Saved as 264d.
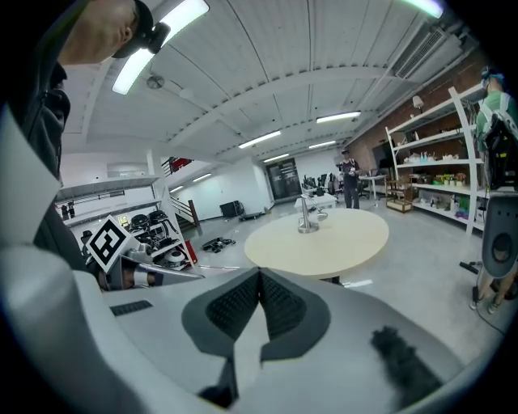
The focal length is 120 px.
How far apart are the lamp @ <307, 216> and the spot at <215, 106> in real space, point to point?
8.6 ft
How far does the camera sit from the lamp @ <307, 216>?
2.6 ft
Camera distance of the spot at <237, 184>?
17.5 ft
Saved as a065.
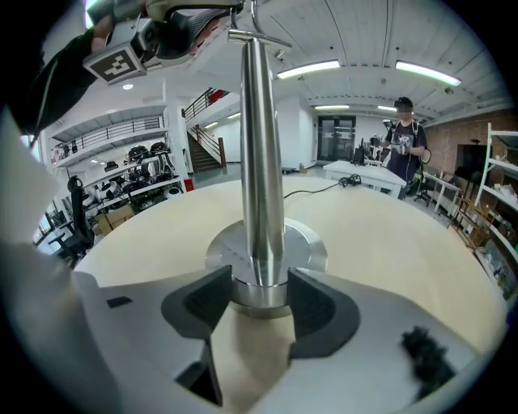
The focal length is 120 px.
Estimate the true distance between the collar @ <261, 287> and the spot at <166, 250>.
0.6 ft
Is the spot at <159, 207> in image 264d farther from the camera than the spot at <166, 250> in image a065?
Yep
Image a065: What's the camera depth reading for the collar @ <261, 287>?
0.3 ft
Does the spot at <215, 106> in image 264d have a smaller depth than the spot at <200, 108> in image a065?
Yep
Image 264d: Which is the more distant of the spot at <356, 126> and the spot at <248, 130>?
The spot at <356, 126>
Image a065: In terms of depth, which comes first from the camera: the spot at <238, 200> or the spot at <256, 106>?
The spot at <256, 106>
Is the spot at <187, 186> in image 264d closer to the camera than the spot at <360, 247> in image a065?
Nope
